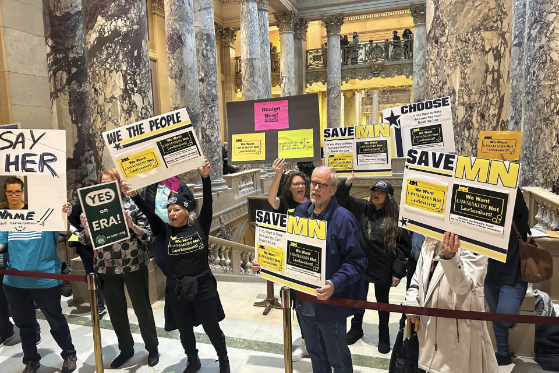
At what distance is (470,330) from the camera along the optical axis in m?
2.52

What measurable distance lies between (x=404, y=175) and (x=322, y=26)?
2843 cm

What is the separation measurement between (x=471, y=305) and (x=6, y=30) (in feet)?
27.0

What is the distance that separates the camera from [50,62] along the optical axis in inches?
291

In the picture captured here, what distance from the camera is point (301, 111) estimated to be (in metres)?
4.25

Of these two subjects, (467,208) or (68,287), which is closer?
(467,208)

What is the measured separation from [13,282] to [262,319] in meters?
2.85

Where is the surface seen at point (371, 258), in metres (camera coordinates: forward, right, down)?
(3.91, 0.97, 0.75)

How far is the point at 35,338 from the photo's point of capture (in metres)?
3.86

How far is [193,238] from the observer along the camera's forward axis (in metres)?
3.48

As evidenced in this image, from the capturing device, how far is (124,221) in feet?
11.4

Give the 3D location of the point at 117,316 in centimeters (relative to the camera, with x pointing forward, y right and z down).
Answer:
(390, -169, 135)

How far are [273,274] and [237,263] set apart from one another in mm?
5307

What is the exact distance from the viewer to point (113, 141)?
134 inches

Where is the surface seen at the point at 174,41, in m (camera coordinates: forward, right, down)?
(9.23, -2.58, -3.59)

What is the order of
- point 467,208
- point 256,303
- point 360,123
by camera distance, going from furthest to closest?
point 360,123 → point 256,303 → point 467,208

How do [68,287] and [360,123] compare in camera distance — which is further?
[360,123]

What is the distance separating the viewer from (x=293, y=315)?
208 inches

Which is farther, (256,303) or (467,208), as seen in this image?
(256,303)

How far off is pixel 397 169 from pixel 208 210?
1541 cm

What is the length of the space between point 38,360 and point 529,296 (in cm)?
507

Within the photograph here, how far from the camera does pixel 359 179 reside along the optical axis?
19.4 m

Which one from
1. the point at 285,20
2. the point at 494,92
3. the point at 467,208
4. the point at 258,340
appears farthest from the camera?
the point at 285,20
